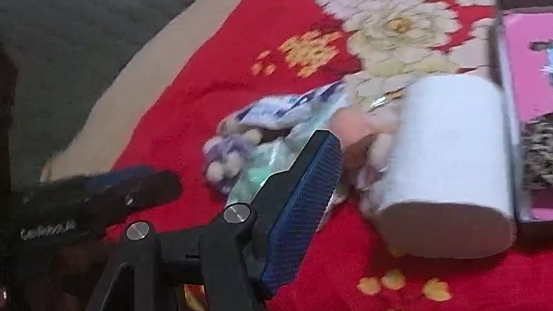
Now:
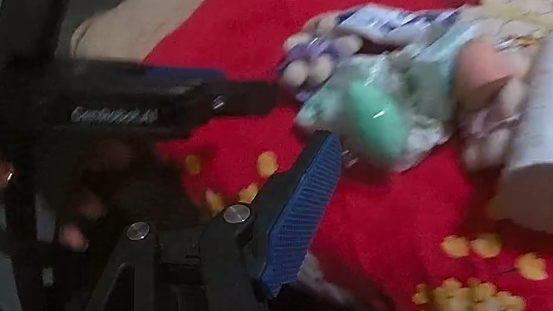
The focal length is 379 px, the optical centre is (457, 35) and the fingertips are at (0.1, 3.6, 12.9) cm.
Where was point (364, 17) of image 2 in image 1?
[260, 109]
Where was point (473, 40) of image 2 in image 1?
[342, 108]
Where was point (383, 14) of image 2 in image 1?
[277, 102]
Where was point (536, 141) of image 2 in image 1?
[391, 186]
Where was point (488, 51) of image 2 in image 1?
[353, 115]
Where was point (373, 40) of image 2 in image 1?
[270, 128]
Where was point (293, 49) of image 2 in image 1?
[209, 151]
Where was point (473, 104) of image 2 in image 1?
[352, 164]
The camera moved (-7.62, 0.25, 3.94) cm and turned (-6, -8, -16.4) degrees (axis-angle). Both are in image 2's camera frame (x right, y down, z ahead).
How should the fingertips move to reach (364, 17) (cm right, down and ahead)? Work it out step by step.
Match in image 1: (260, 109)
Lens distortion: too large to triangulate
Depth ≈ 32.9 cm
Right of the camera = (x - centre x) × depth / focal length = (364 - 457) × 32.9 / 379 = -8.1 cm
Down from the camera = (y - centre y) × depth / focal length = (17 - 35) × 32.9 / 379 = -1.6 cm
From the fingertips = (right, down, depth) - fingertips = (-8.1, -1.6, 32.9) - (0.1, 3.6, 12.9) = (-8.2, -5.2, 20.0) cm
Would the fingertips close on that exact spot? no
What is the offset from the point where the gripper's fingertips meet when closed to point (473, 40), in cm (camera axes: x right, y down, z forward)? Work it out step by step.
Match in image 1: (342, 108)
Lens distortion: too large to triangulate
Depth ≈ 27.4 cm
Right of the camera = (x - centre x) × depth / focal length = (473 - 457) × 27.4 / 379 = 1.2 cm
Down from the camera = (y - centre y) × depth / focal length = (40 - 35) × 27.4 / 379 = 0.4 cm
From the fingertips = (right, down, depth) - fingertips = (1.2, 0.4, 27.4) - (0.1, 3.6, 12.9) = (1.1, -3.2, 14.5) cm
Would the fingertips close on that exact spot? no
